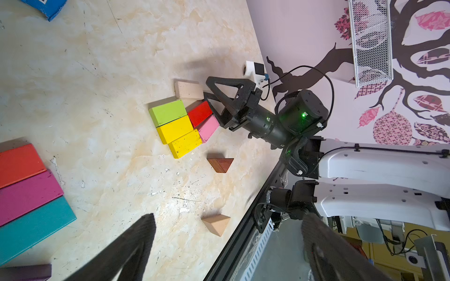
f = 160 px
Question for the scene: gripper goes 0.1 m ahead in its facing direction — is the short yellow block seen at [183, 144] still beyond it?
yes

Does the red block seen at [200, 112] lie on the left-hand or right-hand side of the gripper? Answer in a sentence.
Horizontally, the red block seen at [200, 112] is offset from the gripper to the left.

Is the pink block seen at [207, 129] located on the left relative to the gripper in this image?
yes

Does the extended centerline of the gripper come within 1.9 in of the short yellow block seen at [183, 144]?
no

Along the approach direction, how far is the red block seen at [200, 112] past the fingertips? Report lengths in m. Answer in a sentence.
In the gripper's forward direction, the gap from the tips to the red block seen at [200, 112] measures 0.246 m.

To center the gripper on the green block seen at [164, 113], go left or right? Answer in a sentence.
With respect to the fingers, the green block seen at [164, 113] is located on the left.

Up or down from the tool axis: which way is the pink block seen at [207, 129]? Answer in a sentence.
In the gripper's frame, the vertical direction toward the pink block seen at [207, 129] is down.

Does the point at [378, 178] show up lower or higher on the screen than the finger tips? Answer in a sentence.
In the shot, the point at [378, 178] appears higher than the finger tips.

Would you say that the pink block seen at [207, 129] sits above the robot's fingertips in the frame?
Yes.

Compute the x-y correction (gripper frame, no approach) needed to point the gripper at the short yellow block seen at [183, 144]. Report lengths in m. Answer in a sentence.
To center the short yellow block seen at [183, 144] on the tool axis, the gripper moves 0.078 m left and 0.056 m down.

